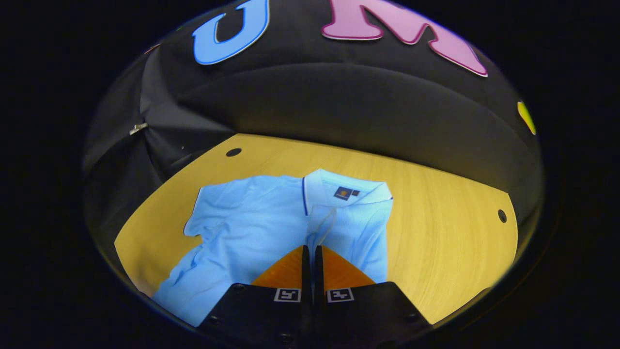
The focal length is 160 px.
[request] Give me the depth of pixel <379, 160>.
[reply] 0.382 m.
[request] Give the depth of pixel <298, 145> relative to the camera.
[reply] 0.445 m.
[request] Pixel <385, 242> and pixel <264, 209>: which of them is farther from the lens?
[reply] Pixel <264, 209>.
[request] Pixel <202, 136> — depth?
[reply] 0.507 m.
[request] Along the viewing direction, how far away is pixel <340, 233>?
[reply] 0.208 m.
